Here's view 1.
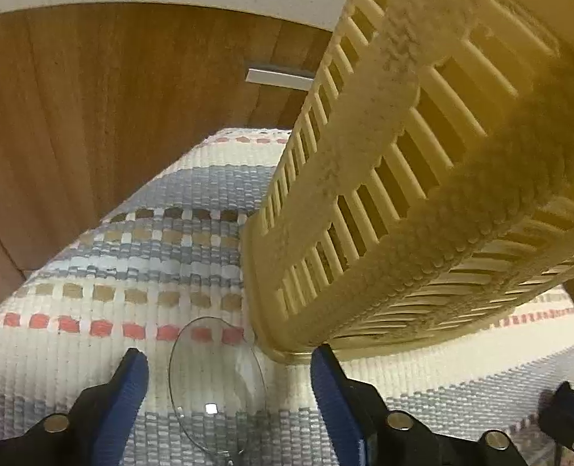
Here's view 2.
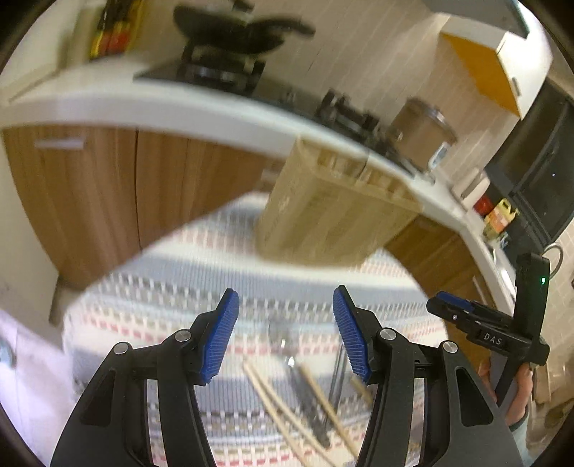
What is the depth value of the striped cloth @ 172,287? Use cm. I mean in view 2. 20.9 centimeters
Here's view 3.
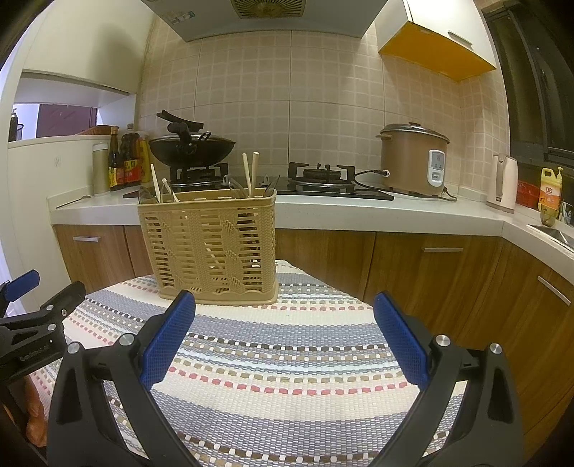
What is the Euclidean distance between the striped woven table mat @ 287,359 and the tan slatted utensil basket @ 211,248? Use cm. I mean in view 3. 15.5 centimeters
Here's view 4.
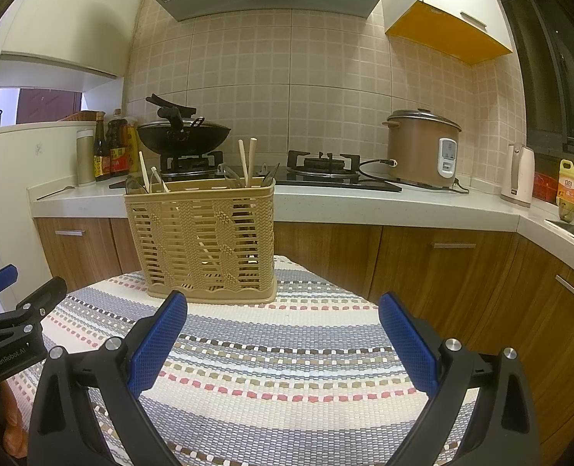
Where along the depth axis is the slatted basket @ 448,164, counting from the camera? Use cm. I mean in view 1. 5.9 centimeters
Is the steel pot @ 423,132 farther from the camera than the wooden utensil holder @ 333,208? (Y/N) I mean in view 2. Y
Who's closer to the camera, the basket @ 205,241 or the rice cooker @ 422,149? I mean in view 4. the basket
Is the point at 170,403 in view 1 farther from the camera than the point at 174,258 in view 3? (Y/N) N
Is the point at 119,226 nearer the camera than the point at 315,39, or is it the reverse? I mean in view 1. the point at 119,226
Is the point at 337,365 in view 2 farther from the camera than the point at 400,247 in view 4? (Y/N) N
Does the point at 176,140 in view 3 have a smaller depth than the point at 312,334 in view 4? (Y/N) N
